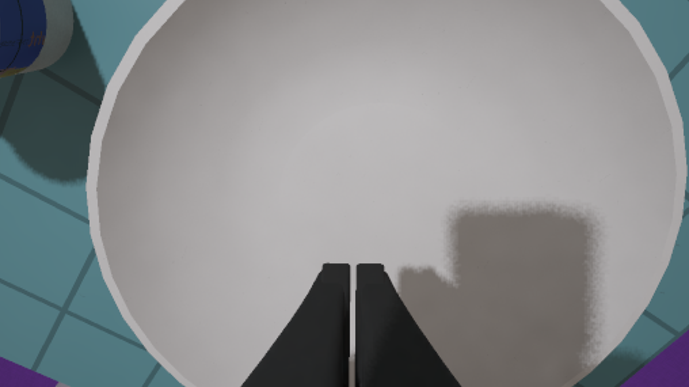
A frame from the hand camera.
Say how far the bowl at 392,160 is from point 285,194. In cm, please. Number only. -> 4.4
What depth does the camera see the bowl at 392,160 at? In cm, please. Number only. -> 17.0
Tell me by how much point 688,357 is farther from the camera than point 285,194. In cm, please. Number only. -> 100.8
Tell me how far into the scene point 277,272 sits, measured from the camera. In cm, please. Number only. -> 18.7
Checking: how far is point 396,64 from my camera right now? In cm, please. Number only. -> 15.5
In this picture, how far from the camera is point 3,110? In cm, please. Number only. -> 16.8
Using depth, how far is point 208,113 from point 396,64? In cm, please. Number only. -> 6.6
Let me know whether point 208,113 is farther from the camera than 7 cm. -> yes
